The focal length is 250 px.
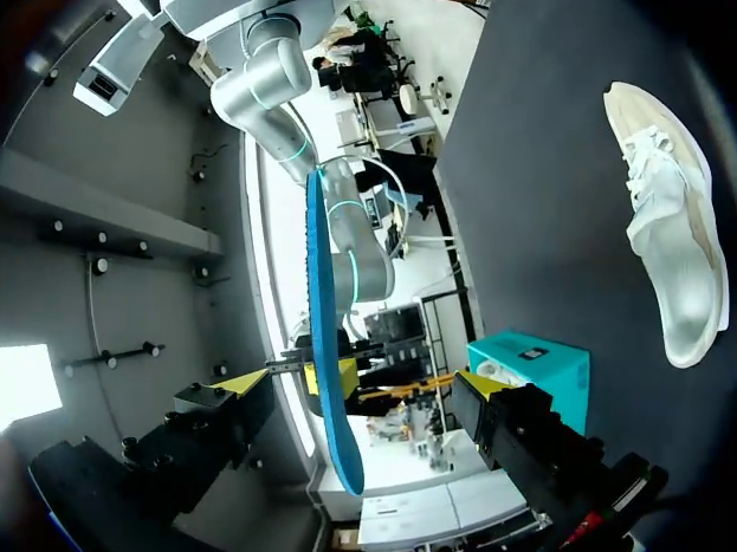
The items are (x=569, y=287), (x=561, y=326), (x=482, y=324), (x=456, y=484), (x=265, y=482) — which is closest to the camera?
(x=569, y=287)

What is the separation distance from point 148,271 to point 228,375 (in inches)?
67.92

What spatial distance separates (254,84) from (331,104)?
158.51 inches

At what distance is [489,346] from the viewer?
1.829 feet

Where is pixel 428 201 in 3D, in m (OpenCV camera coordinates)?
(0.530, -0.654, 2.086)

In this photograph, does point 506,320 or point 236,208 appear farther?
point 236,208

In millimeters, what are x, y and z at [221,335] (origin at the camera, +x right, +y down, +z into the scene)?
(-1934, 775, 2832)

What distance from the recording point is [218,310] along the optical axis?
2865 millimetres

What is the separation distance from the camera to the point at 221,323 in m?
2.85

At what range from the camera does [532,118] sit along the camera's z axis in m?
0.31

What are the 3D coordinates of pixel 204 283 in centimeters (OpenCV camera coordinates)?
(-214.4, 8.4, 276.2)

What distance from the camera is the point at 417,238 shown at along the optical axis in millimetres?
2723

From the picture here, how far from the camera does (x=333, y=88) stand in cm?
241.8

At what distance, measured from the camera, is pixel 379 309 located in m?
3.08

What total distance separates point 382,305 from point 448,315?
86.9 cm

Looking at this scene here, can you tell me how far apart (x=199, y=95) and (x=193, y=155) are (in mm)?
1212

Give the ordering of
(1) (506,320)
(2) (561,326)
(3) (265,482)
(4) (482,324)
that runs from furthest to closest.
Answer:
(3) (265,482) → (4) (482,324) → (1) (506,320) → (2) (561,326)

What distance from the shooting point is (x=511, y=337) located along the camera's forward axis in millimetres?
565

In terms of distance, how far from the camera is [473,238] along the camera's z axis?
0.78 meters

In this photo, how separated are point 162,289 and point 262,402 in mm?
2865

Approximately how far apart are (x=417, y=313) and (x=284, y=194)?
2.43m

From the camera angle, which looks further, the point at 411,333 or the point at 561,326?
the point at 411,333

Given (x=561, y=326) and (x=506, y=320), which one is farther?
(x=506, y=320)
